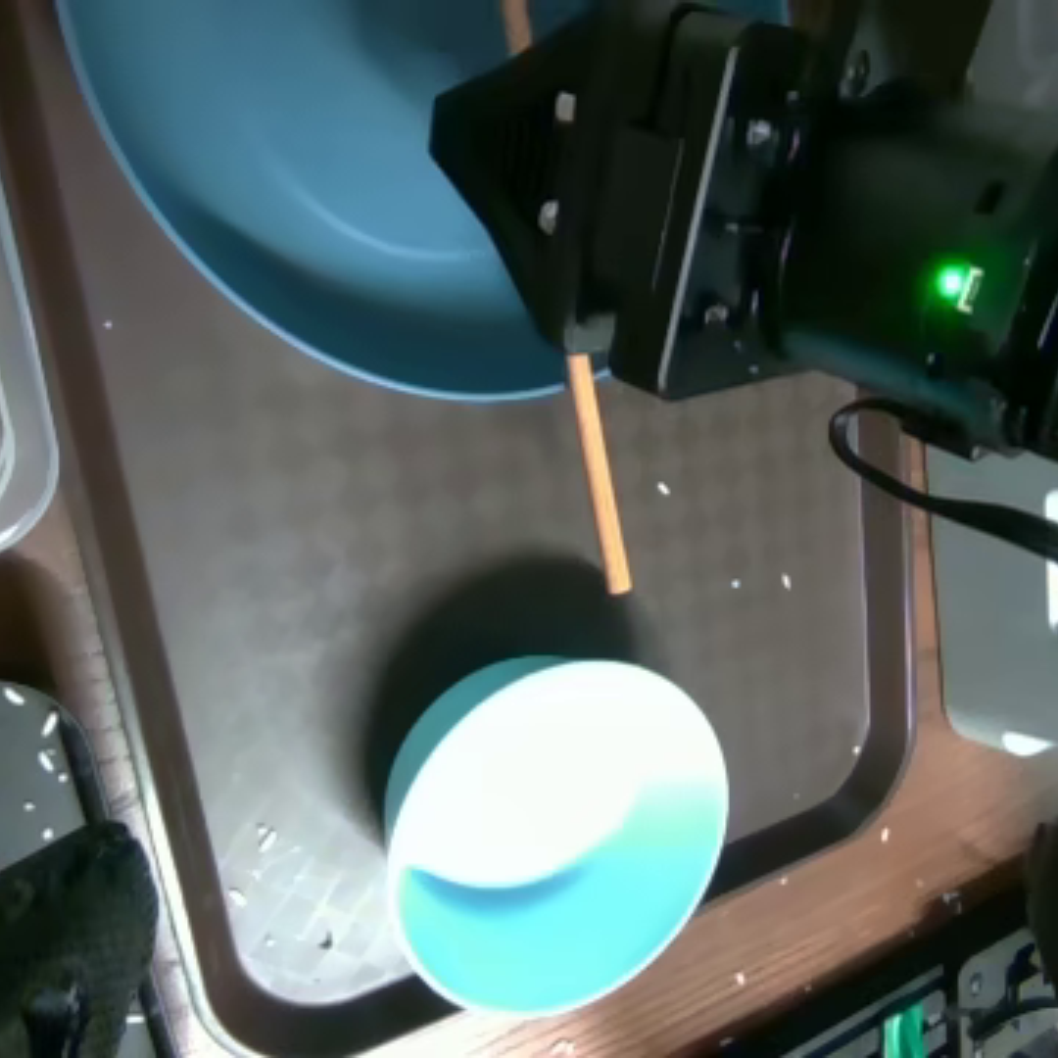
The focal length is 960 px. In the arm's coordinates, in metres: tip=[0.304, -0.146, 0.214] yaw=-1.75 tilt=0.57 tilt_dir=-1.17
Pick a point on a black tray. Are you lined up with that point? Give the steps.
Black tray: pixel (336, 533)
Going straight down, the gripper lands at: (234, 541)
Offset right in the picture ≈ 0.030 m
Offset up in the picture ≈ 0.000 m
Picture right, in the arm's axes = (cos(yaw), sin(yaw)) = (cos(-1.75), sin(-1.75)) = (-0.178, -0.984)
Picture up, in the arm's axes = (-sin(yaw), cos(yaw)) = (0.984, -0.178)
Move = offset right · picture right + offset up · picture up = 0.030 · (-0.178, -0.984) + 0.000 · (0.984, -0.178) = (-0.005, -0.030) m
Target = tip + move = (0.304, -0.146) + (-0.005, -0.030) = (0.299, -0.176) m
Distance to move = √((-0.005)² + (-0.030)²) = 0.030 m
Lined up (within 0.02 m)? 0.030 ≥ 0.02, so no
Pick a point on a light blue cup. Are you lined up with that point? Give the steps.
Light blue cup: pixel (527, 941)
Going straight down, the gripper lands at: (234, 541)
Offset right in the picture ≈ 0.087 m
Offset up in the picture ≈ -0.145 m
Picture right, in the arm's axes = (cos(yaw), sin(yaw)) = (cos(-1.75), sin(-1.75)) = (-0.178, -0.984)
Picture up, in the arm's axes = (-sin(yaw), cos(yaw)) = (0.984, -0.178)
Move = offset right · picture right + offset up · picture up = 0.087 · (-0.178, -0.984) + (-0.145) · (0.984, -0.178) = (-0.158, -0.060) m
Target = tip + move = (0.304, -0.146) + (-0.158, -0.060) = (0.146, -0.206) m
Distance to move = √((-0.158)² + (-0.060)²) = 0.169 m
Lined up (within 0.02 m)? 0.169 ≥ 0.02, so no
